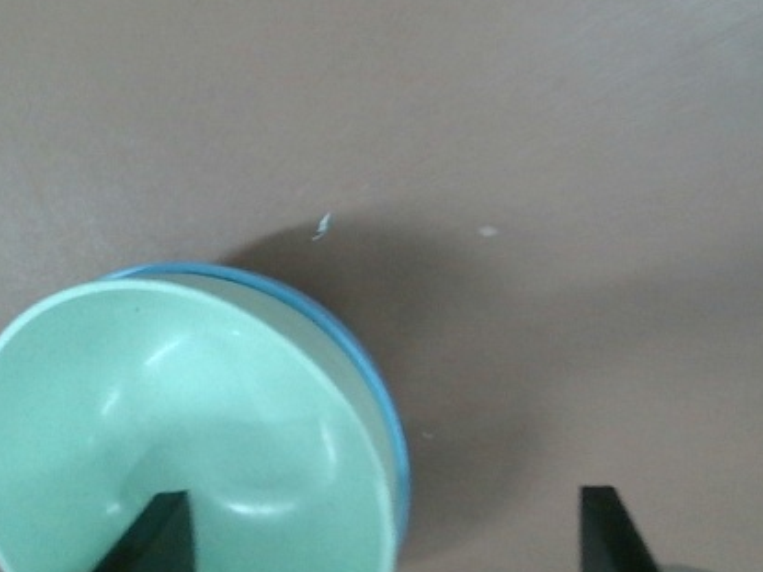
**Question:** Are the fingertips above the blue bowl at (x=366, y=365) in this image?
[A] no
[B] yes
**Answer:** A

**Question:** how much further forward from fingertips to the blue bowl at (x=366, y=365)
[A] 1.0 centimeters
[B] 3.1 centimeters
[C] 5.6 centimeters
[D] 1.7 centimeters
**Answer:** C

